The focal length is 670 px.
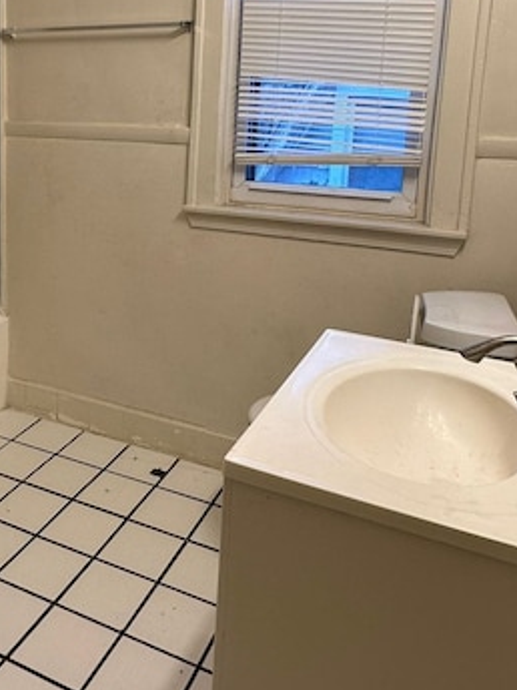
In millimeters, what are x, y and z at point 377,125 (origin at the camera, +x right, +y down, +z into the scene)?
(324, -634, 1930)

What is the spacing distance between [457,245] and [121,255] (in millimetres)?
1042

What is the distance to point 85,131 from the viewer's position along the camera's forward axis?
2138mm

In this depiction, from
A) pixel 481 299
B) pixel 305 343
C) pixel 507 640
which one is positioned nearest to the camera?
pixel 507 640

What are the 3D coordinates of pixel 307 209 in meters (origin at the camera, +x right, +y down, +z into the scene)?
(0.13, -0.42, 2.04)

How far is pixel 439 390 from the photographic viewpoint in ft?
4.13

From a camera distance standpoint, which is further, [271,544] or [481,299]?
[481,299]

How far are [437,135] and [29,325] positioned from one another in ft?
5.12

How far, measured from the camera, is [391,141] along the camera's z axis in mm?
1937

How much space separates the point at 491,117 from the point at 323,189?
0.48 meters

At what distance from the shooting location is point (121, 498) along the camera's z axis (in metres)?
2.16

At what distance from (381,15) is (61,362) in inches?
62.7

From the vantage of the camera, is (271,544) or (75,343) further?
(75,343)

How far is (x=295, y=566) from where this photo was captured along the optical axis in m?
0.90

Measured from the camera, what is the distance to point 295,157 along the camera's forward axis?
200 cm

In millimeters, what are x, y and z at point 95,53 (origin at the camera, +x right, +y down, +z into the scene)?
(-542, -980, 2050)

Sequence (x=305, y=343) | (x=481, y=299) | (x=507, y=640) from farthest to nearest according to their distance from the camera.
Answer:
(x=305, y=343) > (x=481, y=299) > (x=507, y=640)

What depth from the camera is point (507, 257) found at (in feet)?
6.30

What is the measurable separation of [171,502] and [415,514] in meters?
1.45

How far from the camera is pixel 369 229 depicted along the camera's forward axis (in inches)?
78.0

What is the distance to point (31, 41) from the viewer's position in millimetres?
2092

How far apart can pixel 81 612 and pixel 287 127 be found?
1.43 m
